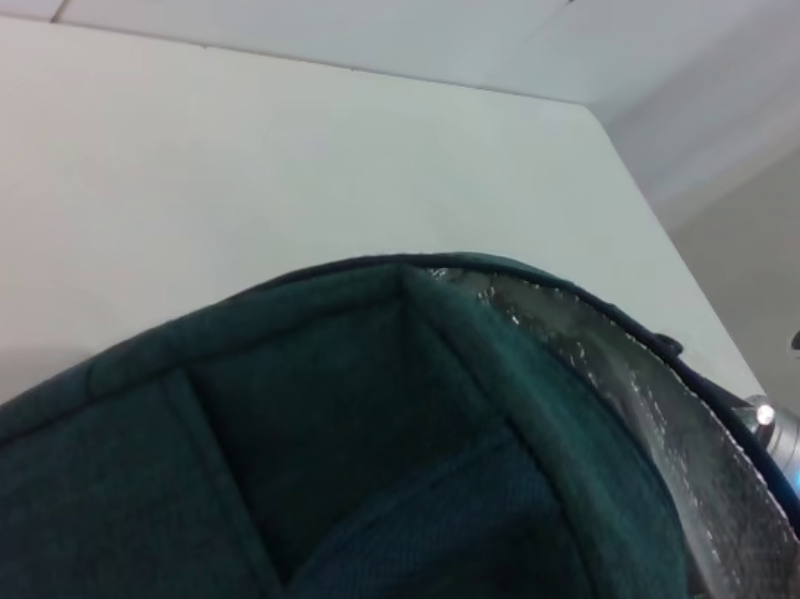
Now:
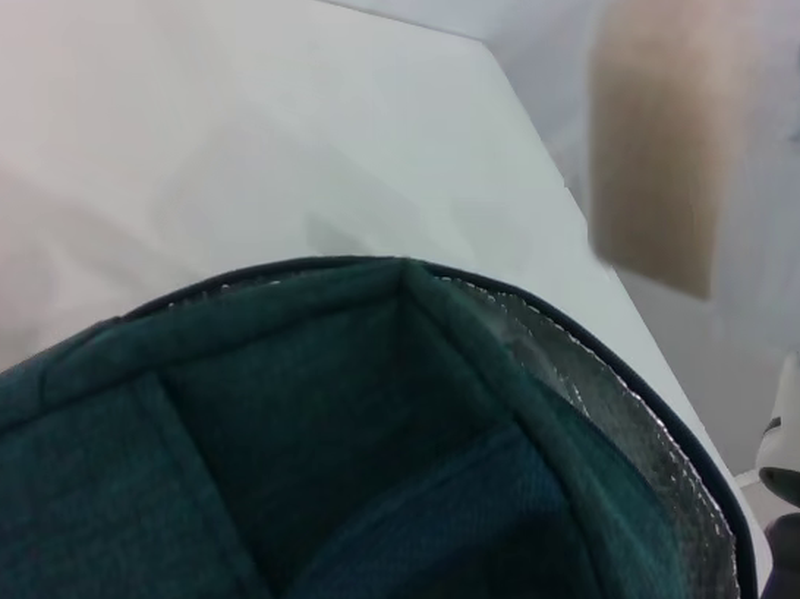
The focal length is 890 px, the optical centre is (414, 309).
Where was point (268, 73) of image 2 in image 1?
[383, 154]
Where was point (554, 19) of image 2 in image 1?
[657, 80]
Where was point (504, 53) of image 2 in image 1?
[607, 114]
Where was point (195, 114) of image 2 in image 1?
[318, 198]
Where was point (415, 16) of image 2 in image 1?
[519, 87]
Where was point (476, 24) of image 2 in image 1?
[579, 90]
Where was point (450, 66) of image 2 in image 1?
[554, 132]
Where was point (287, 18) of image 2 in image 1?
[400, 99]
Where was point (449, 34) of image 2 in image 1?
[552, 101]
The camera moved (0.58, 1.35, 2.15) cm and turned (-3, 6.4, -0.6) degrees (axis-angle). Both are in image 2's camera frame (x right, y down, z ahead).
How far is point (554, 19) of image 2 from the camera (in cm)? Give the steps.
Match in image 1: (657, 80)
Lens distortion: small
Without the rotation = (657, 80) rotated by (3, -6.4, 0.6) degrees = (558, 38)
Parallax in y = 38 - 19 = 19 px
Pixels from centre = 38 - 309 = -271 px
Depth = (focal length * move down - pixels from centre * move ahead) / parallax = (890 * 1.35 - (-271) * 2.15) / 19 = (1201.5 - (-582.65)) / 19 = 1784.15 / 19 = 93.9 cm
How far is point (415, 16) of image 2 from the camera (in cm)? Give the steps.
Match in image 1: (519, 87)
Lens distortion: small
Without the rotation = (519, 87) rotated by (3, -6.4, 0.6) degrees = (422, 39)
Parallax in y = 39 - 16 = 23 px
Pixels from centre = 39 - 309 = -270 px
Depth = (focal length * move down - pixels from centre * move ahead) / parallax = (890 * 1.35 - (-270) * 2.15) / 23 = (1201.5 - (-580.5)) / 23 = 1782 / 23 = 77.5 cm
